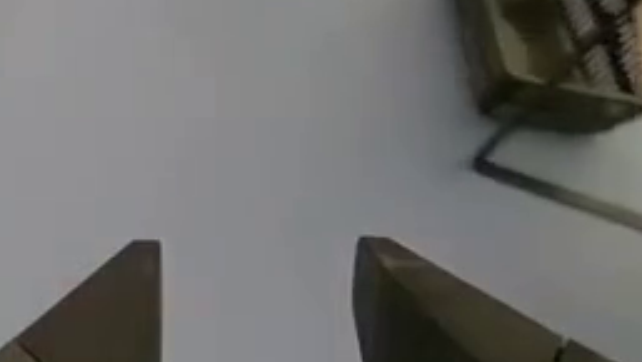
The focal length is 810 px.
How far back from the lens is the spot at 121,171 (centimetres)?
~39.0 cm
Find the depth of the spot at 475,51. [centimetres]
~50.3 cm
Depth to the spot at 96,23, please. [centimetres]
~43.3 cm
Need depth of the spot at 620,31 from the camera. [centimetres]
~51.4 cm
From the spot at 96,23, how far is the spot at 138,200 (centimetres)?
~11.4 cm
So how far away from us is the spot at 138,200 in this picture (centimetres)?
~38.5 cm
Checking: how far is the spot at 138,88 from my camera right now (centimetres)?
~42.0 cm
